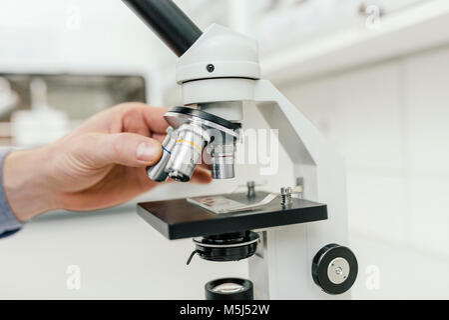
gripper aperture needed for the black focus knob at [334, 269]? -> ~3.7 cm
What would a ruler say the microscope stage is, lengthwise? -> ~12.6 cm
I'm wondering how far the black focus knob at [334, 269] is from the microscope stage at [225, 223]. -> ~9.9 cm
